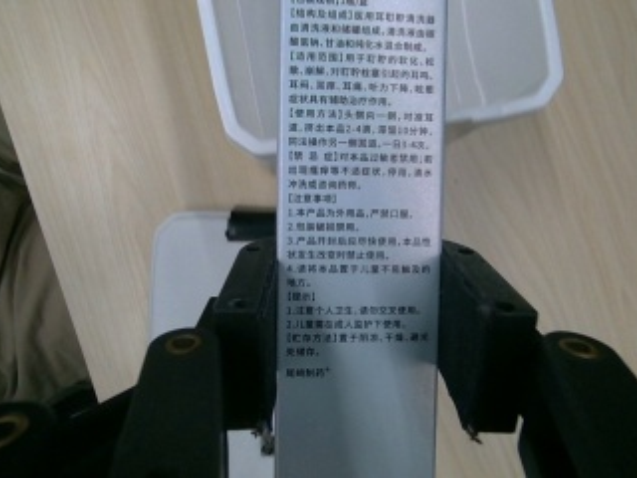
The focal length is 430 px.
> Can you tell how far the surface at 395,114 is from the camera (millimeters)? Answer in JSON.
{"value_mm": 92}
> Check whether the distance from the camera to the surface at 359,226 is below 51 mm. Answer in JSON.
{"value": false}
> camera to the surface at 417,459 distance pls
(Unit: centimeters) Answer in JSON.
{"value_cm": 9.3}
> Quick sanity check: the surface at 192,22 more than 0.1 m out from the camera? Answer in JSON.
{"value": true}
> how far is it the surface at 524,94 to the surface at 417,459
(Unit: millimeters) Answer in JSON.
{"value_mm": 207}
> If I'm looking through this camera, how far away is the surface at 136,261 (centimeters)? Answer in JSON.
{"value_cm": 33.2}
